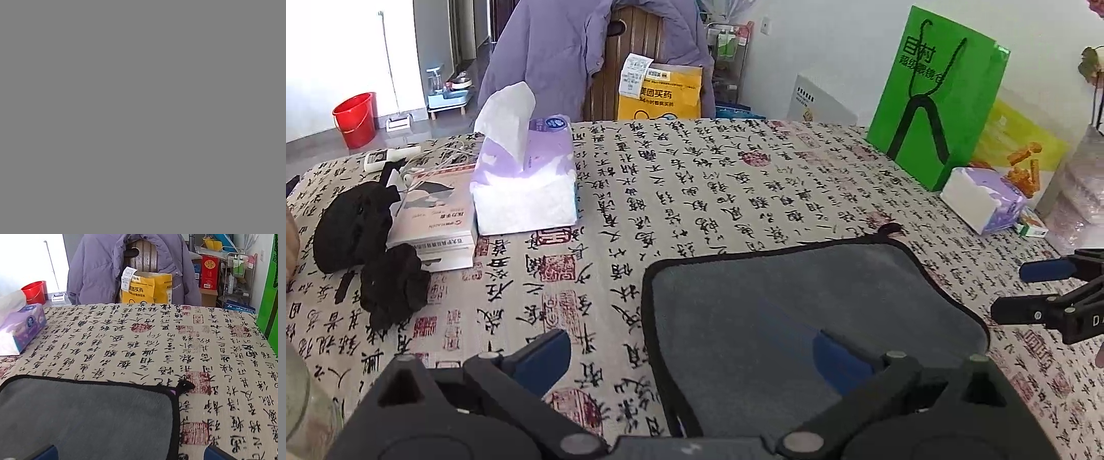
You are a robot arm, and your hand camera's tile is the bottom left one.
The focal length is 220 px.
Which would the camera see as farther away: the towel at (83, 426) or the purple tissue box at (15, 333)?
The purple tissue box.
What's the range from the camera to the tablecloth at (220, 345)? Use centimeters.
Around 41.9 centimeters.
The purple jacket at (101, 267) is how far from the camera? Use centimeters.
Around 93.8 centimeters.
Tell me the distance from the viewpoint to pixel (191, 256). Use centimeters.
Around 191.1 centimeters.
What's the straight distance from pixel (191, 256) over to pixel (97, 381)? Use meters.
Around 1.881 meters.
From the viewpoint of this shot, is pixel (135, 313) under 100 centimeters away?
Yes.
